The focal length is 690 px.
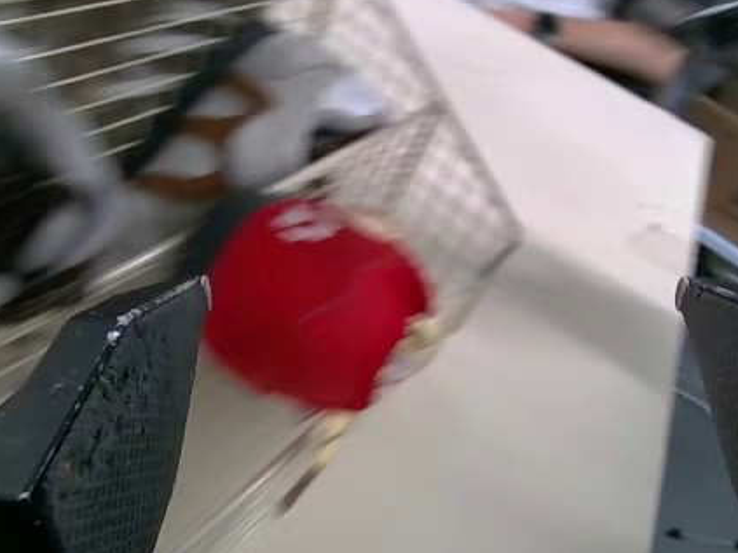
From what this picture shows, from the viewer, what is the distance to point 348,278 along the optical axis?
19.5cm

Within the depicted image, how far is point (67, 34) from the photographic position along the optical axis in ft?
0.74

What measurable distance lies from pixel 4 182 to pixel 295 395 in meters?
0.09

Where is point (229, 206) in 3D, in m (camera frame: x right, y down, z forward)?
(-0.041, -0.021, 0.203)

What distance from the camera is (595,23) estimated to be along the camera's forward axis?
900 millimetres

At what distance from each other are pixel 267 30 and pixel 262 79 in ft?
0.09

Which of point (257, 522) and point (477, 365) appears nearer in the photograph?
point (257, 522)

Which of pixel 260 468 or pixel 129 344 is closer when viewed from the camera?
pixel 129 344

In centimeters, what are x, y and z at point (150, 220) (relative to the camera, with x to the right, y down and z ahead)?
(-7.9, -2.1, 25.3)

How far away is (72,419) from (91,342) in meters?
0.01

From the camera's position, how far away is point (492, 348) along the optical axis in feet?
1.40

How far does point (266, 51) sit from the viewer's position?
0.27 metres

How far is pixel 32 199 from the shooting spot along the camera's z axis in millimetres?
160

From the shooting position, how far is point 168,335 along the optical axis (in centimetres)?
8.6

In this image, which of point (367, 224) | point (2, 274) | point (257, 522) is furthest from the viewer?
point (257, 522)

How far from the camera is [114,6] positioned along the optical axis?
0.23m

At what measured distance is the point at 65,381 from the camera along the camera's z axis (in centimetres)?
6.7

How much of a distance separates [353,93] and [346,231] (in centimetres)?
9.0

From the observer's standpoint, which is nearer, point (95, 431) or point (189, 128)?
point (95, 431)

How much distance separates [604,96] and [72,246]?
0.73 meters

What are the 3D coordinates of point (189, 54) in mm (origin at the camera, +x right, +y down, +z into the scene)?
(-71, -89, 273)

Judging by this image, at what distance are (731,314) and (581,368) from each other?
37.0 cm

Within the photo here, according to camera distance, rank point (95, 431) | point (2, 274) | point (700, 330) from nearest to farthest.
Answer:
point (95, 431) → point (700, 330) → point (2, 274)
